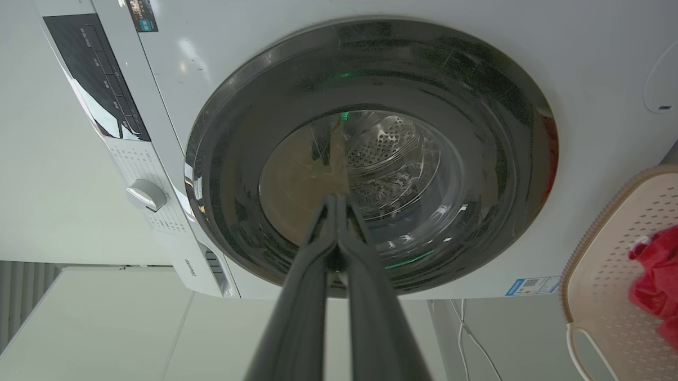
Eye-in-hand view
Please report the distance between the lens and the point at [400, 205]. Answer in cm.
47.1 centimeters
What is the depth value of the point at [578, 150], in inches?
15.1 inches
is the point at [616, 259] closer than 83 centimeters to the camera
yes
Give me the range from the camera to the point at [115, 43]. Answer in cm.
30.5 centimeters
